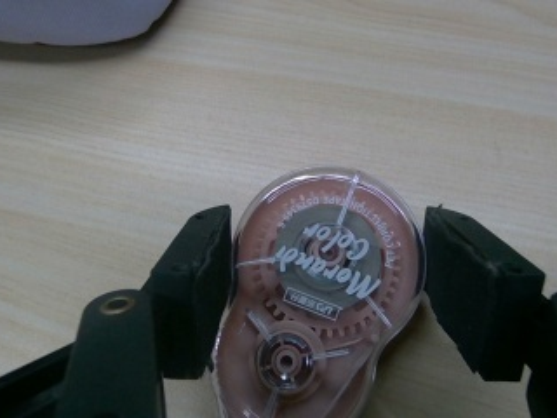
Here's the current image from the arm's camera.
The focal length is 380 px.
**Question:** Tell me how far into the scene the surface at (225, 269) sits, measured from the camera. [inches] Format: JSON
**Answer:** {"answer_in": 3.4}

**Question:** How much extra depth does the surface at (89, 182) have over the surface at (305, 223) (inches)? Format: JSON
**Answer:** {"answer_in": 1.9}

**Question:** I'd like to know the distance between the surface at (467, 302) and the surface at (540, 60). [inches] Format: JSON
**Answer:** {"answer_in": 5.1}

